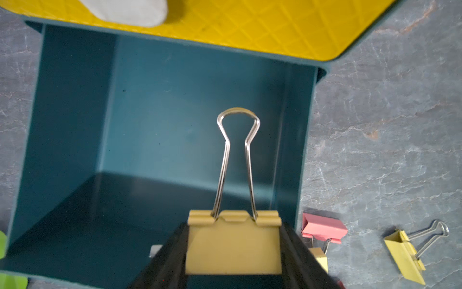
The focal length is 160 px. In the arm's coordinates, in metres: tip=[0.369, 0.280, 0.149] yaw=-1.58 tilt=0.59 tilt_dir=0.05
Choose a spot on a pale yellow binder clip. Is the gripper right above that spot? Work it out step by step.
Pale yellow binder clip: pixel (406, 256)
Where the gripper would land: (233, 233)
Error right in the picture ≈ 0.213 m
Error up in the picture ≈ -0.067 m
Picture right, in the arm's axes = (cos(yaw), sin(yaw)) = (cos(-1.58), sin(-1.58)) = (-0.009, -1.000)
Picture up, in the arm's axes = (-sin(yaw), cos(yaw)) = (1.000, -0.009)
Move = error right * picture right + error up * picture up = 0.213 * (-0.009, -1.000) + (-0.067) * (1.000, -0.009) = (-0.069, -0.212) m
Target = tip + move = (0.369, 0.280) + (-0.069, -0.212) = (0.300, 0.068) m
Length of the move = sqrt((-0.069)^2 + (-0.212)^2) = 0.223 m
Lined up (within 0.02 m)? 0.223 >= 0.02, so no
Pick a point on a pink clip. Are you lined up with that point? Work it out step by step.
Pink clip: pixel (324, 228)
Where the gripper would land: (233, 233)
Error right in the picture ≈ 0.114 m
Error up in the picture ≈ -0.039 m (as if seen from straight overhead; perspective puts the point's pixel above the landing spot)
Picture right, in the arm's axes = (cos(yaw), sin(yaw)) = (cos(-1.58), sin(-1.58)) = (-0.009, -1.000)
Picture up, in the arm's axes = (-sin(yaw), cos(yaw)) = (1.000, -0.009)
Move = error right * picture right + error up * picture up = 0.114 * (-0.009, -1.000) + (-0.039) * (1.000, -0.009) = (-0.040, -0.114) m
Target = tip + move = (0.369, 0.280) + (-0.040, -0.114) = (0.329, 0.166) m
Length of the move = sqrt((-0.040)^2 + (-0.114)^2) = 0.121 m
Lined up (within 0.02 m)? 0.121 >= 0.02, so no
